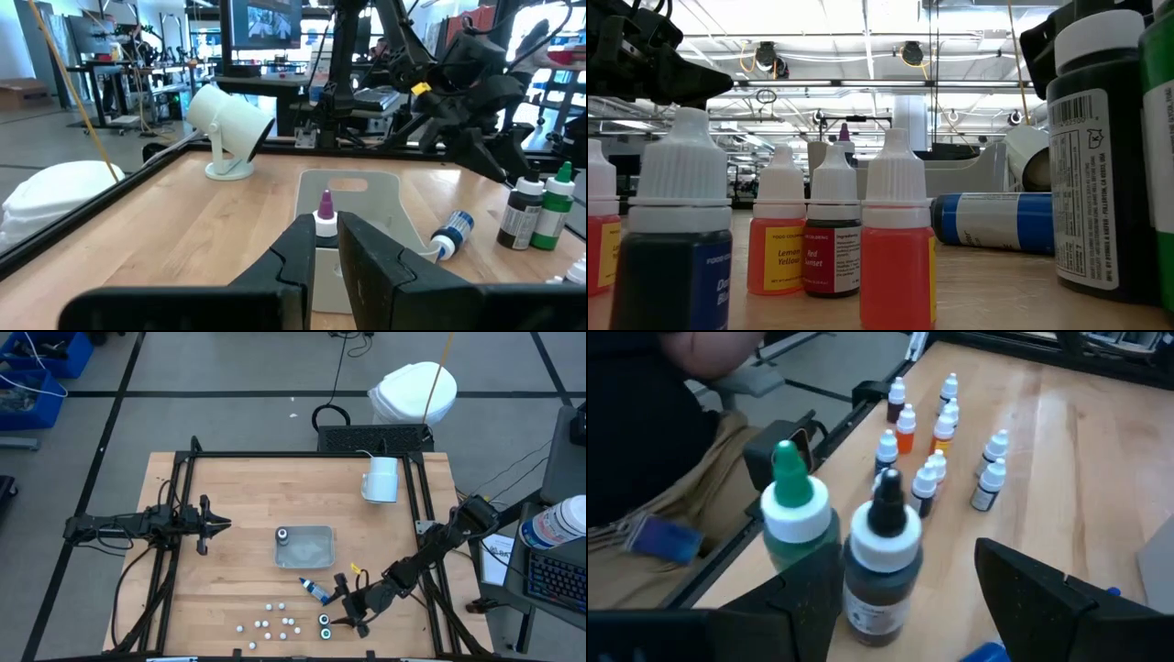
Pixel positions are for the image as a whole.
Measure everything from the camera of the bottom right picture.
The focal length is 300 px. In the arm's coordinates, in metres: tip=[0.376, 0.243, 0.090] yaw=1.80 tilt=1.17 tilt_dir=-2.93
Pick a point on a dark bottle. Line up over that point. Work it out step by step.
Dark bottle: at (881, 560)
Going straight down, the gripper lands at: (909, 560)
Error right in the image ≈ -0.010 m
Error up in the image ≈ -0.004 m
Image right, in the arm's axes = (cos(yaw), sin(yaw)) = (cos(1.80), sin(1.80)) = (-0.227, 0.974)
Image up, in the arm's axes = (-sin(yaw), cos(yaw)) = (-0.974, -0.227)
Move = error right × image right + error up × image up = -0.010 × (-0.227, 0.974) + (-0.004) × (-0.974, -0.227) = (0.006, -0.009) m
Goal = tip + move = (0.376, 0.243) + (0.006, -0.009) = (0.382, 0.234) m
Distance to move = √(0.006² + (-0.009)²) = 0.011 m
Lined up before the move (within 0.02 m)? 0.011 < 0.02, so yes
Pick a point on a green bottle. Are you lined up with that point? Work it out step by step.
Green bottle: at (794, 515)
Going straight down, the gripper lands at: (909, 560)
Error right in the image ≈ -0.045 m
Error up in the image ≈ 0.011 m
Image right, in the arm's axes = (cos(yaw), sin(yaw)) = (cos(1.80), sin(1.80)) = (-0.227, 0.974)
Image up, in the arm's axes = (-sin(yaw), cos(yaw)) = (-0.974, -0.227)
Move = error right × image right + error up × image up = -0.045 × (-0.227, 0.974) + 0.011 × (-0.974, -0.227) = (0.000, -0.046) m
Goal = tip + move = (0.376, 0.243) + (0.000, -0.046) = (0.376, 0.197) m
Distance to move = √(0.000² + (-0.046)²) = 0.046 m
Lined up (within 0.02 m)? 0.046 ≥ 0.02, so no
